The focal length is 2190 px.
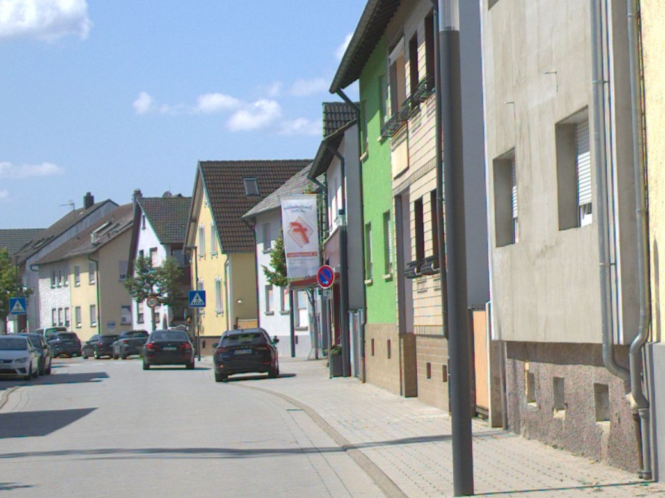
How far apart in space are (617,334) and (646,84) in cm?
250

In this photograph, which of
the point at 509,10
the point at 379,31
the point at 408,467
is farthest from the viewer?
the point at 379,31

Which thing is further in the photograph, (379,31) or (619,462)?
(379,31)

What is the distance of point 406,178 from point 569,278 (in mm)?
22556

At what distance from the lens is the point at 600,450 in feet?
72.4

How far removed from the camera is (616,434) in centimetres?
2096

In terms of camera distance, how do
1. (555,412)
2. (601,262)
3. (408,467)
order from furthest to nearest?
(555,412)
(408,467)
(601,262)

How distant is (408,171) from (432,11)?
7.02 m

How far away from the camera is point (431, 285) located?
4284 centimetres

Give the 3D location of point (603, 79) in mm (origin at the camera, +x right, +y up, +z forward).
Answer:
(2508, 1556, 20194)

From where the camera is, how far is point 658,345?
18.5 m

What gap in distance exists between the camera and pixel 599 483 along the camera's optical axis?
748 inches

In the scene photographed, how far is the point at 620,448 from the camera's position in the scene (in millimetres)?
20668

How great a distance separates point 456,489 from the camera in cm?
1956

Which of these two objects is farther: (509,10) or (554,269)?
(509,10)

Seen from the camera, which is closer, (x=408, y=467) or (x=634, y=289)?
(x=634, y=289)

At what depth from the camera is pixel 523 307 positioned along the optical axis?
26421mm

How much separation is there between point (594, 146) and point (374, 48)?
23557 mm

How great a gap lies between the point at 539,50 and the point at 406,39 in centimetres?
1993

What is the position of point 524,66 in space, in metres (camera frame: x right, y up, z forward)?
(2.25, 2.12, 25.61)

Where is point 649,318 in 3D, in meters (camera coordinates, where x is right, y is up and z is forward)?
(2.73, -0.59, 18.75)

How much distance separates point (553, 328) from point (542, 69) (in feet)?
9.31

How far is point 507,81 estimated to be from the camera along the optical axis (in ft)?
89.2
